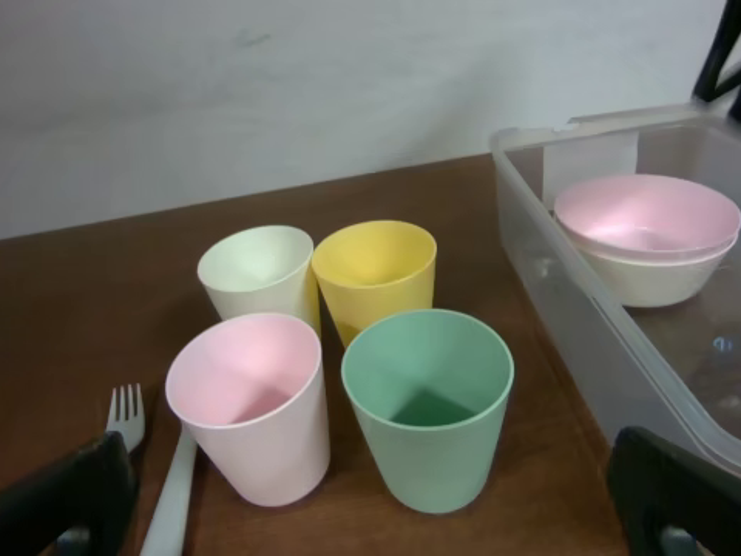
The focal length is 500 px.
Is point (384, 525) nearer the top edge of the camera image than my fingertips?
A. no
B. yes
A.

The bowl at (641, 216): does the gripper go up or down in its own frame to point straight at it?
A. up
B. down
B.

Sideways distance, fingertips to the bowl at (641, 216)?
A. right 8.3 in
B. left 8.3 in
A.

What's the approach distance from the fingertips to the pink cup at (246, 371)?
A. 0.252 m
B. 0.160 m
B.

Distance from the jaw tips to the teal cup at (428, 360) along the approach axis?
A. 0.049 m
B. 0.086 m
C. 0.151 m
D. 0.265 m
C.

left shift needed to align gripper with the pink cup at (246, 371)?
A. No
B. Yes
B.

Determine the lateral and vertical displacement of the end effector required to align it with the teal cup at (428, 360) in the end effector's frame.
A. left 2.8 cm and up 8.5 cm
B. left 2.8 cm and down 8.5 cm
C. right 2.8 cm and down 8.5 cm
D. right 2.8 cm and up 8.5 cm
C.

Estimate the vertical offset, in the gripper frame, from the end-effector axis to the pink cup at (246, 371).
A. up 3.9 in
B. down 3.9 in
B.

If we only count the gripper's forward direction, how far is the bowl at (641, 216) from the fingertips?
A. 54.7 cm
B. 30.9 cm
B.

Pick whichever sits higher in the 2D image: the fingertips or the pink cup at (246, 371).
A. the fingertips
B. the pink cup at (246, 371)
B.

